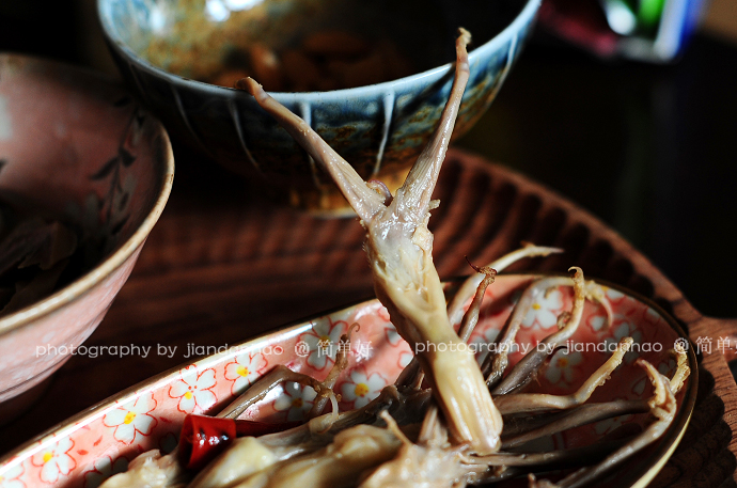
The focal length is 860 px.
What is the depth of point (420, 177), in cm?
18.3
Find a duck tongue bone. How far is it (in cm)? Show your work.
Position in the image: (412, 263)
Endpoints: (252, 80), (480, 452)
Size in pixels = sqrt((480 - 252)**2 + (452 - 80)**2) = 436 px
Actual size ~ 8.9 cm
Depth = focal length * actual size / size in pixels = 860 * 8.9 / 436 = 17.6 cm
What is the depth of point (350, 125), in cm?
20.4
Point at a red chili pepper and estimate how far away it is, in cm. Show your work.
Position in the image: (218, 437)
Endpoints: (179, 445), (300, 422)
Size in pixels = sqrt((300 - 179)**2 + (445 - 422)**2) = 123 px
Actual size ~ 2.4 cm
Depth = focal length * actual size / size in pixels = 860 * 2.4 / 123 = 16.8 cm
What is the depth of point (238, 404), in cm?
18.3
